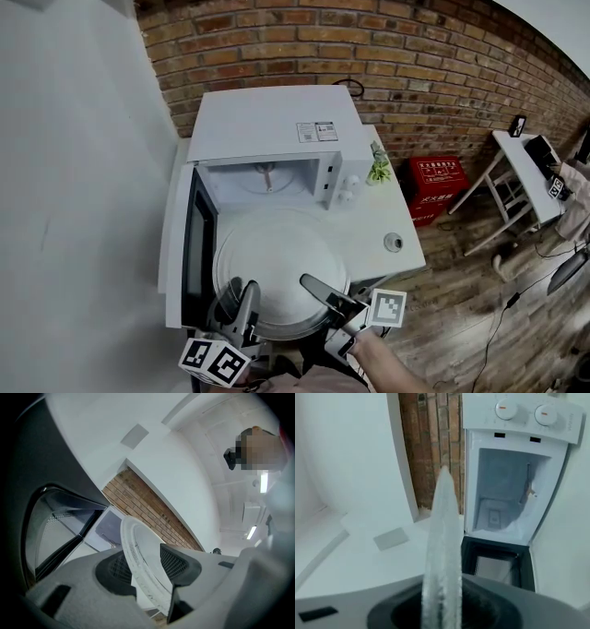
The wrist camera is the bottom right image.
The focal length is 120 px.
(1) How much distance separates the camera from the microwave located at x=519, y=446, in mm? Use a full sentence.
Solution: The microwave located at x=519, y=446 has a depth from the camera of 221 mm.
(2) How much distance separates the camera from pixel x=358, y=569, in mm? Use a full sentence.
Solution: Pixel x=358, y=569 has a depth from the camera of 726 mm.
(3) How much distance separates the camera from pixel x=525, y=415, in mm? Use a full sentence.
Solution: Pixel x=525, y=415 has a depth from the camera of 160 mm.
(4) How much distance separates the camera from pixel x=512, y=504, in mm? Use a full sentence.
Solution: Pixel x=512, y=504 has a depth from the camera of 532 mm.
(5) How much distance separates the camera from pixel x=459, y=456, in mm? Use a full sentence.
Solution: Pixel x=459, y=456 has a depth from the camera of 628 mm.
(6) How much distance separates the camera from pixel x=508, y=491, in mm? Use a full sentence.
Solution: Pixel x=508, y=491 has a depth from the camera of 549 mm.
